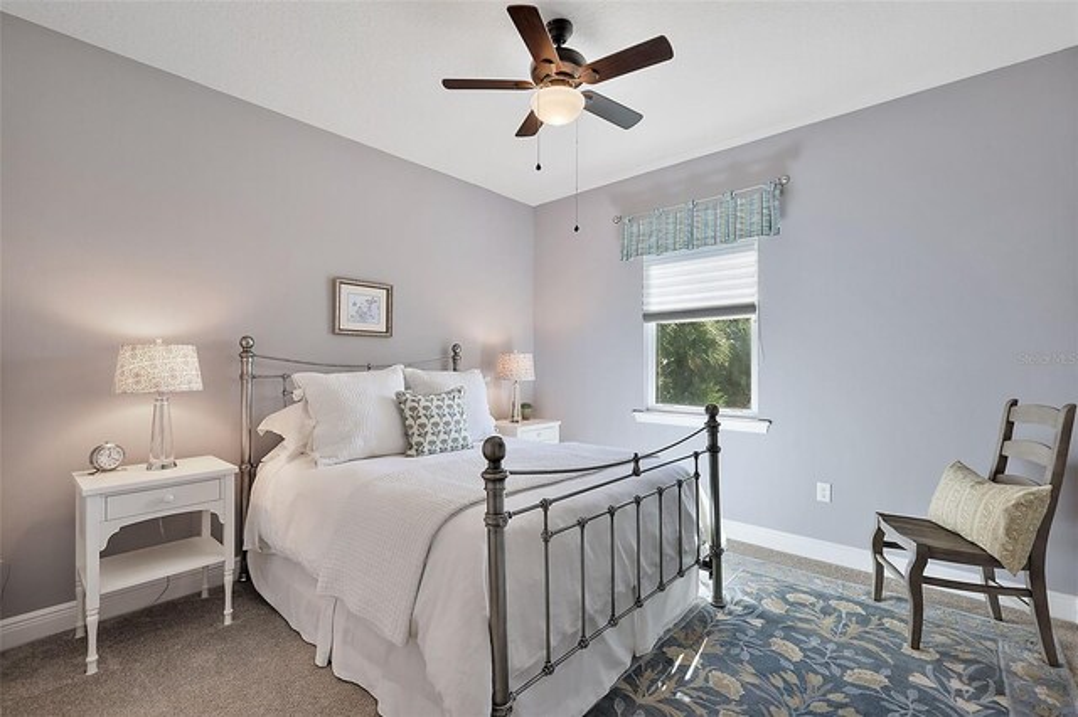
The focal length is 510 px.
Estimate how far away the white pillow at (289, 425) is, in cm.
271.1
